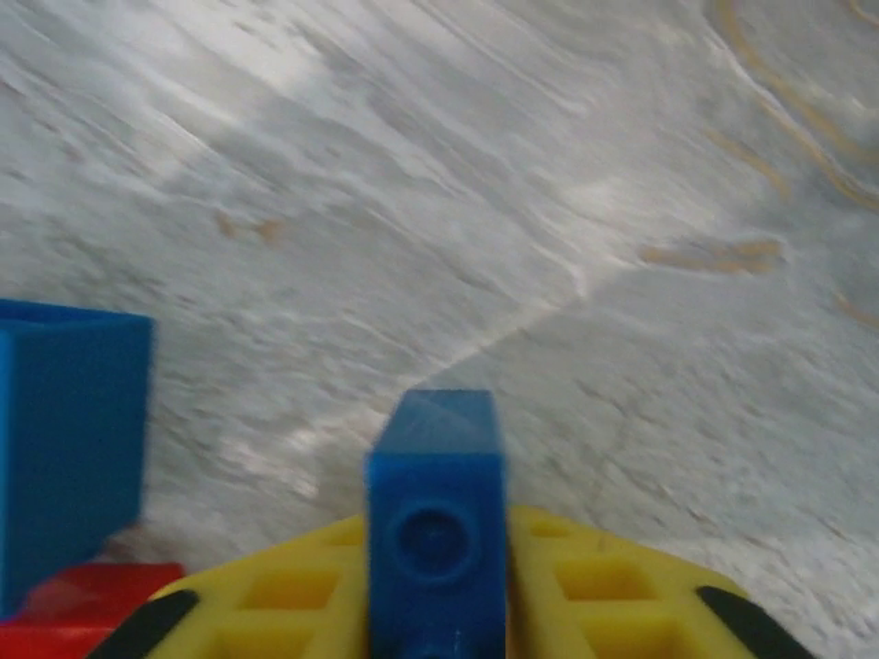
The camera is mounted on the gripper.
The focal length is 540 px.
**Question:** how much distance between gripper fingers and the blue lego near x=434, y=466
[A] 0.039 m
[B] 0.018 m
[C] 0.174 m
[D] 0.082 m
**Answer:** A

